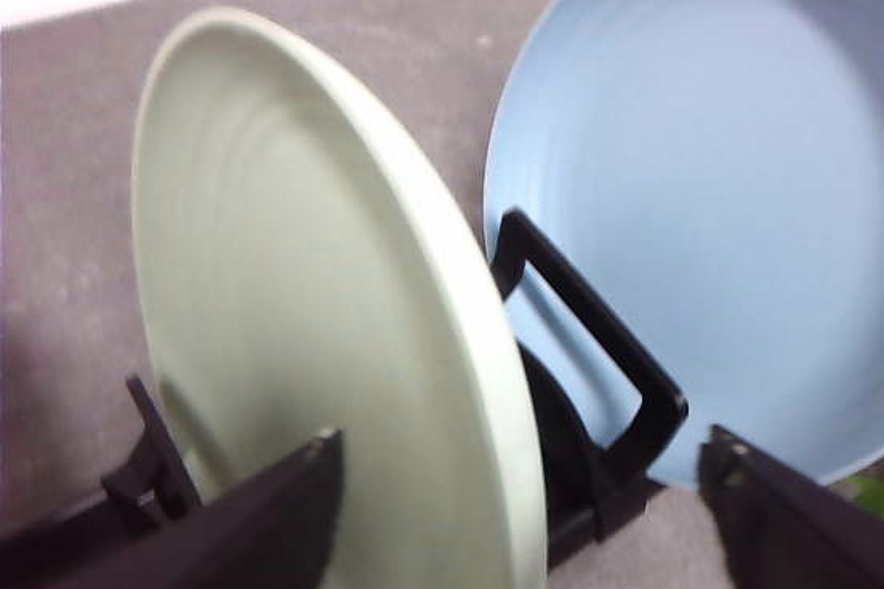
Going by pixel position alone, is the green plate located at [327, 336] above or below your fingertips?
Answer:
Above
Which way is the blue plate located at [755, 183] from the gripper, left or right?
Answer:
right
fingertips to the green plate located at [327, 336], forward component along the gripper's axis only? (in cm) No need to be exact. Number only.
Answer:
9
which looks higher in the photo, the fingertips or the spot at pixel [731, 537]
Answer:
The fingertips
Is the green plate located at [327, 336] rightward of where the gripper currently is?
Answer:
No
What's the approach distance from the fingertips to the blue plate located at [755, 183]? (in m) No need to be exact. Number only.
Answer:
0.15
